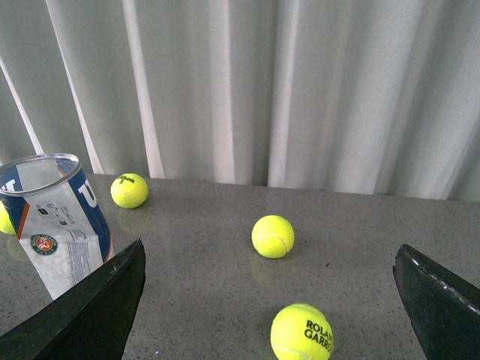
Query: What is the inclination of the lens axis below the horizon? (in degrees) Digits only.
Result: 29
